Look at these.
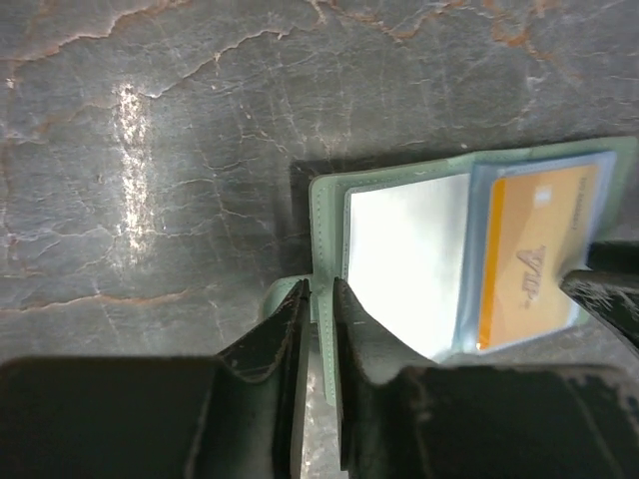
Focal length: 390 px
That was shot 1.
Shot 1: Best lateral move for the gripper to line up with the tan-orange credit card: right.
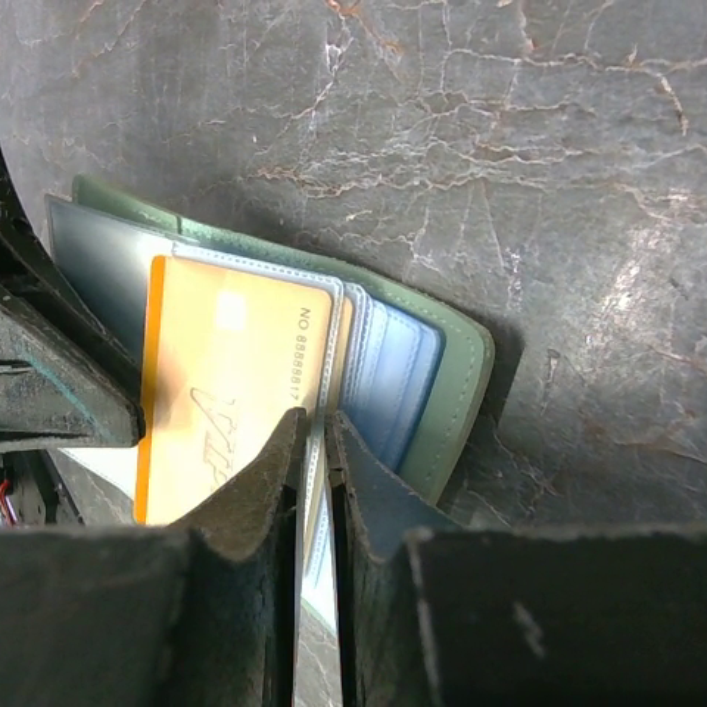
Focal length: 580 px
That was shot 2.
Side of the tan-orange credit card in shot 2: left.
